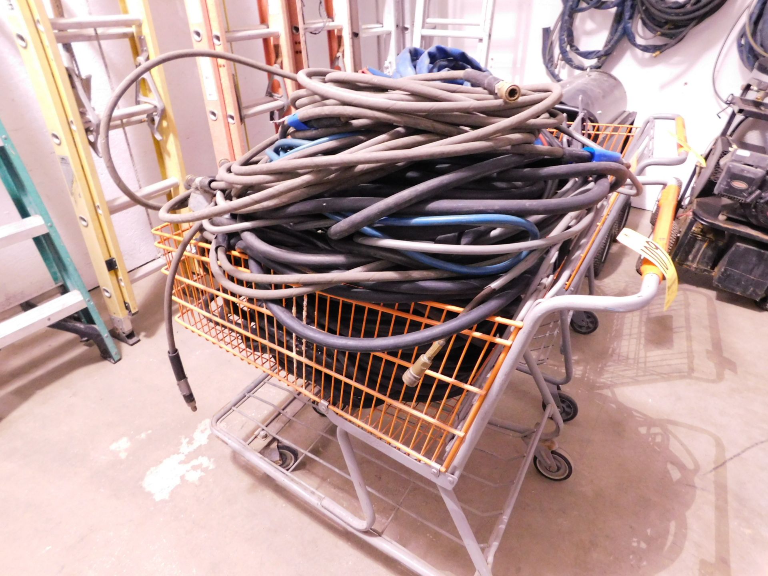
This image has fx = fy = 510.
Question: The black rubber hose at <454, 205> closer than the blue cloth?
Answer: Yes

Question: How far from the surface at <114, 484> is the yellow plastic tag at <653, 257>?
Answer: About 152.7 centimeters

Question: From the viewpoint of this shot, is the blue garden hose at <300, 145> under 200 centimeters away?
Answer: Yes

